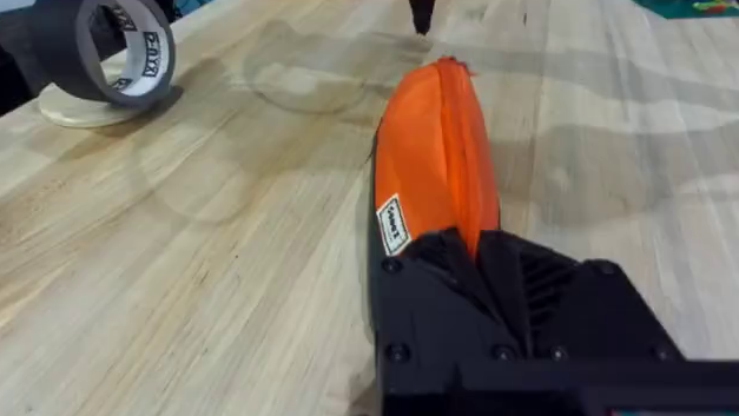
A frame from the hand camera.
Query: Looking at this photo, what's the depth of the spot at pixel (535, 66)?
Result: About 0.517 meters
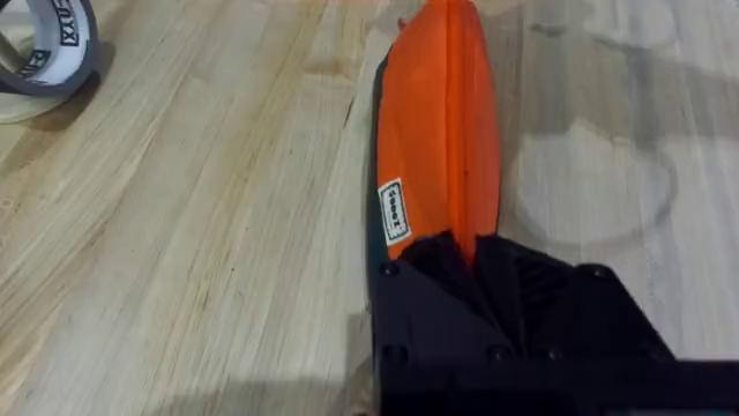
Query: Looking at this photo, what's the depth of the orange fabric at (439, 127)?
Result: About 0.219 meters
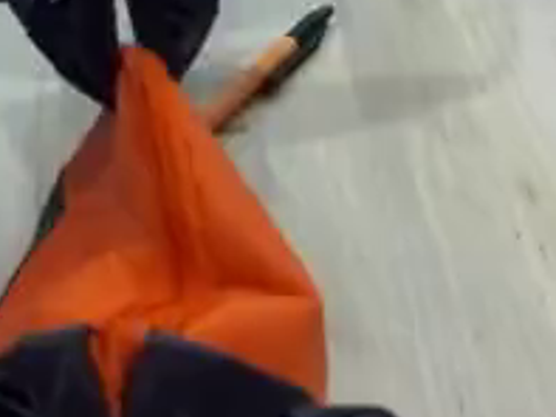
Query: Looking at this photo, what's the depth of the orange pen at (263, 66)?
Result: About 0.445 meters
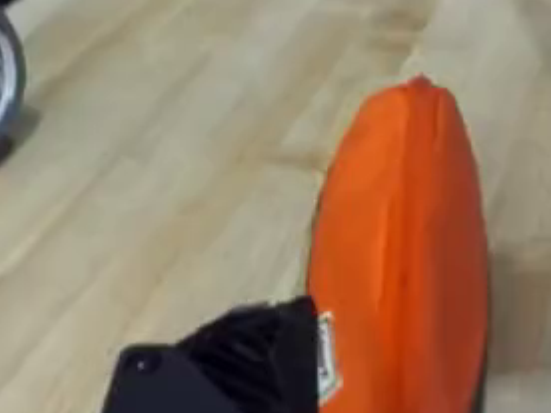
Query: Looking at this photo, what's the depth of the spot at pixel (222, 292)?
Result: About 0.377 meters
